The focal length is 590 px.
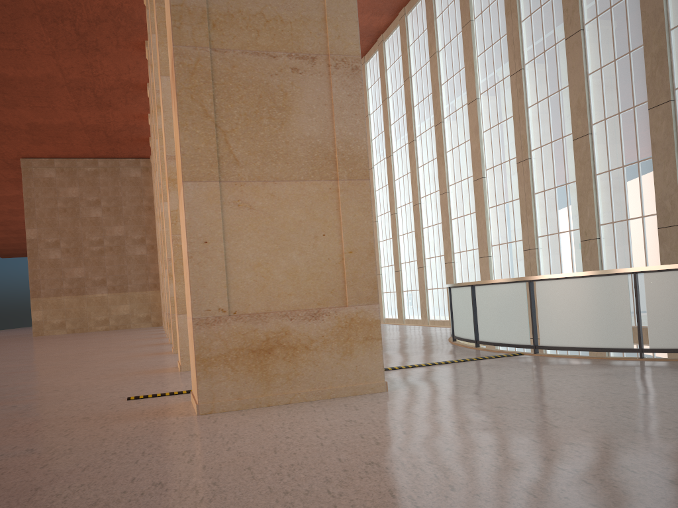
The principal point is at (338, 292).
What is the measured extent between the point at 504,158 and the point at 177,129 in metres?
18.3

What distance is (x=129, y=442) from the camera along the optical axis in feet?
23.9

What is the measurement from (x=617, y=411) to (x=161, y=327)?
54472mm

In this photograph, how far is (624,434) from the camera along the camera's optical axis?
599 centimetres

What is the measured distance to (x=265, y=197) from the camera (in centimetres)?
922

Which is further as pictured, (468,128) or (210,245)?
(468,128)

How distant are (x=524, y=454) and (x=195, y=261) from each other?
5500 mm

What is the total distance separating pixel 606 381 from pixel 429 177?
911 inches

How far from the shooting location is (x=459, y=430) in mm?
6635

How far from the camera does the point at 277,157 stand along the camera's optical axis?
930cm

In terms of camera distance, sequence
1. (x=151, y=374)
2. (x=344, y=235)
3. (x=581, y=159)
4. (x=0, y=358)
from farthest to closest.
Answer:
(x=0, y=358) > (x=581, y=159) > (x=151, y=374) > (x=344, y=235)

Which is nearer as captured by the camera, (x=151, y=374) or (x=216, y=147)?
(x=216, y=147)

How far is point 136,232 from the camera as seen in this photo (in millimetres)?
59803

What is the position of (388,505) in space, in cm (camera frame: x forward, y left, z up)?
(445, -38, -162)

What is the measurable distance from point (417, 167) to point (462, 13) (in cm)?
820

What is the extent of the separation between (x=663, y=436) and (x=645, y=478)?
1.39 m

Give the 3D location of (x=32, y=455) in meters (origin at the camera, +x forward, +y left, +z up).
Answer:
(6.97, 3.65, -1.94)

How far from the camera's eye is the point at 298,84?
9443mm

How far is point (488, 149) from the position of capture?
83.9ft

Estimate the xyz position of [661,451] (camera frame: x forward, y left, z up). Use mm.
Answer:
(5314, -2922, -1444)

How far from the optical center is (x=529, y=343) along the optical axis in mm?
13350

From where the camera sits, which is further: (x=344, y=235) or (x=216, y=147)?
(x=344, y=235)

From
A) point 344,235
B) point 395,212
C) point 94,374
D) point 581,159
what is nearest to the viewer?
point 344,235
